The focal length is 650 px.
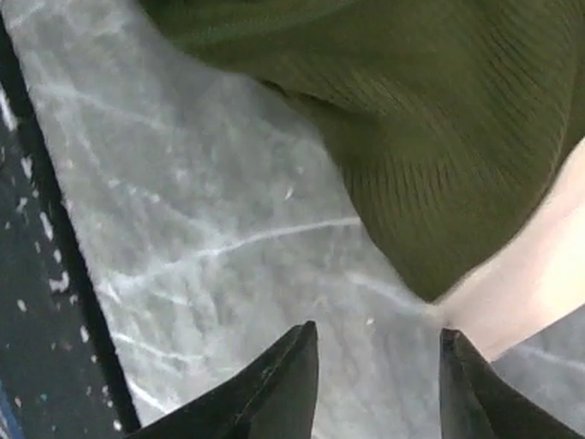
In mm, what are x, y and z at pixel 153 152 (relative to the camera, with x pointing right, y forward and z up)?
(-42, 215, 21)

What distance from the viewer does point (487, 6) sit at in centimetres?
14.0

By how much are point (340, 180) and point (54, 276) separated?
12.6 cm

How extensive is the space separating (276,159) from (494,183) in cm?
6.9

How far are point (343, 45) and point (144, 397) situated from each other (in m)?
0.16

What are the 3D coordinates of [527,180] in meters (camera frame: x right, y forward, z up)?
(0.055, 0.145, 0.009)

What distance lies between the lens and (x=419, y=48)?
149 millimetres

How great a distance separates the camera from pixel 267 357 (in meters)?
0.13

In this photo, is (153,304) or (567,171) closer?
(567,171)

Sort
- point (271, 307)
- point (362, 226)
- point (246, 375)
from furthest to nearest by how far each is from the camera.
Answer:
1. point (271, 307)
2. point (362, 226)
3. point (246, 375)

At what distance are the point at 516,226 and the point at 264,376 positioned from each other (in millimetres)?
78

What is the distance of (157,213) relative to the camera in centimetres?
22.2

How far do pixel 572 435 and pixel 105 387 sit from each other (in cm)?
21.8

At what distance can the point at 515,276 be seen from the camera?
0.17 m

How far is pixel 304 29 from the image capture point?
0.16m

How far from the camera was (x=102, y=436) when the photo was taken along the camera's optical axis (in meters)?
0.28

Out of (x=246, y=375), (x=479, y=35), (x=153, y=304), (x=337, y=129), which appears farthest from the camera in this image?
(x=153, y=304)

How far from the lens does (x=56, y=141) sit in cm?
23.3

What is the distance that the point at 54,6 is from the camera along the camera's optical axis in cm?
21.5

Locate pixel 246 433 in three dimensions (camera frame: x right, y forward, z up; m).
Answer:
(-0.006, 0.088, -0.029)

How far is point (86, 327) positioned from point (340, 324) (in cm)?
10.8

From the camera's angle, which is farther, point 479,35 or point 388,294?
point 388,294
